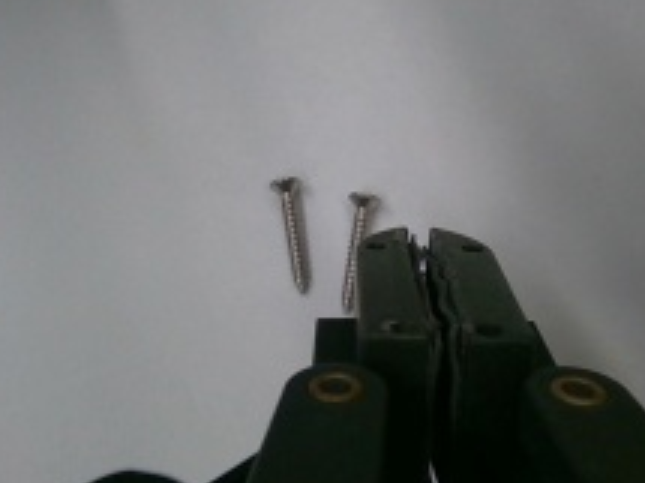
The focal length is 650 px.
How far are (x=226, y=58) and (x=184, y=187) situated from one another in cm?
3.5

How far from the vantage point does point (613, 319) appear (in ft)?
0.41

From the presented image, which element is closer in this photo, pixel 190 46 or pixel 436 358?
pixel 436 358

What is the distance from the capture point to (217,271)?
0.14 m

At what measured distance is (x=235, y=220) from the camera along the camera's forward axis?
0.15 metres

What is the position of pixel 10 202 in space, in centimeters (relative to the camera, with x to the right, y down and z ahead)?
(-7.4, -0.9, 15.8)

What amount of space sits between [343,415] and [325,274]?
73 millimetres

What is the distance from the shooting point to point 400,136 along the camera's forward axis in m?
0.15

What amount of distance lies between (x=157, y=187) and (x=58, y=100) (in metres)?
0.04

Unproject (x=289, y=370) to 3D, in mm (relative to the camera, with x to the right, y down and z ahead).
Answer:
(-7, 26, 134)

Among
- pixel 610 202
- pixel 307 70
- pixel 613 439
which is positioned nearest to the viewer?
pixel 613 439

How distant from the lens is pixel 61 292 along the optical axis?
5.85 inches

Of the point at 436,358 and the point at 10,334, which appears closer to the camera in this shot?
the point at 436,358

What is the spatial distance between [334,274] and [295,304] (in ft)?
0.03

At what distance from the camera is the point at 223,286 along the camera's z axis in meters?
0.14

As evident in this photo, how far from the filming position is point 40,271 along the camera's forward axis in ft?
0.50

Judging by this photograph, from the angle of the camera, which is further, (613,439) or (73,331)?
(73,331)

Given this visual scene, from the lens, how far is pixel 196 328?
141mm

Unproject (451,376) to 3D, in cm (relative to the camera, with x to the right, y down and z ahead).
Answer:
(1.6, 1.7, 8.1)

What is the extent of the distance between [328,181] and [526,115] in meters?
0.05

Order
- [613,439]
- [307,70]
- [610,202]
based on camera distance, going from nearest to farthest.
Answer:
[613,439]
[610,202]
[307,70]

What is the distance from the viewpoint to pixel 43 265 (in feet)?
0.50
